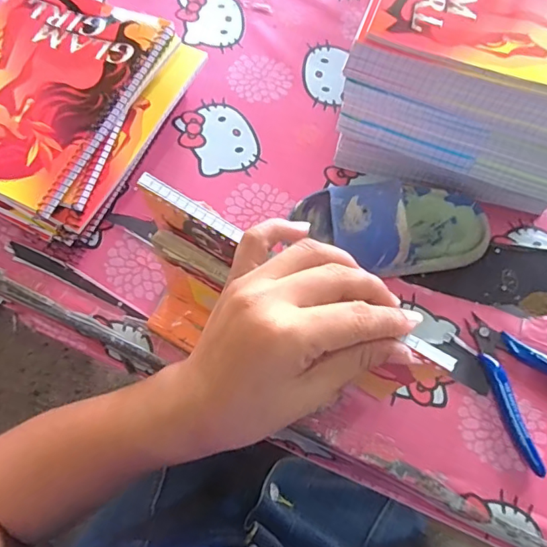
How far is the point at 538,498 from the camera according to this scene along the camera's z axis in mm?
373

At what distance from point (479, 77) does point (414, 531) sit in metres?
0.441

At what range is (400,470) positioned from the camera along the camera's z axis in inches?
14.76

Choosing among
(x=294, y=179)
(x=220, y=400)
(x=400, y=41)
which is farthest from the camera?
(x=294, y=179)

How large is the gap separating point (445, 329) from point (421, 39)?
0.227 metres

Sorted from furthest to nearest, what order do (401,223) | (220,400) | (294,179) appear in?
(294,179) → (401,223) → (220,400)

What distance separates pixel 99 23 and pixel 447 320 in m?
0.400

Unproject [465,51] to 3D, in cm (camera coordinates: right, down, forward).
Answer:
(12.9, -15.0, 32.7)

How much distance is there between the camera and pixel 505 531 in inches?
14.43

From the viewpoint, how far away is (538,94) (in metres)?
0.327

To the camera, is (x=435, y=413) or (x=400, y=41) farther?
(x=435, y=413)

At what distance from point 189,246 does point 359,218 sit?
152mm

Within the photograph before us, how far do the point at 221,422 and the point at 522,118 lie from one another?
293 mm

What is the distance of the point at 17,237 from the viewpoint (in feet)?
1.399

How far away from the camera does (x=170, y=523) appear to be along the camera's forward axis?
452 millimetres

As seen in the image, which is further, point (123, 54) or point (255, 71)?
point (255, 71)

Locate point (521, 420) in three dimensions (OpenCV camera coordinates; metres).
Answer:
(0.188, 0.111, 0.381)

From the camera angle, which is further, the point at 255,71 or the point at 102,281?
the point at 255,71

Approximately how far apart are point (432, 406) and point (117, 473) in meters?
0.244

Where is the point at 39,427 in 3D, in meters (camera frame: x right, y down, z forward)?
(-0.146, 0.095, 0.305)

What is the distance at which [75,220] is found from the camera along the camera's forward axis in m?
0.378

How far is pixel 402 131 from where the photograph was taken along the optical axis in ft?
1.296

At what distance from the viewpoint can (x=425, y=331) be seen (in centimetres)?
41.7
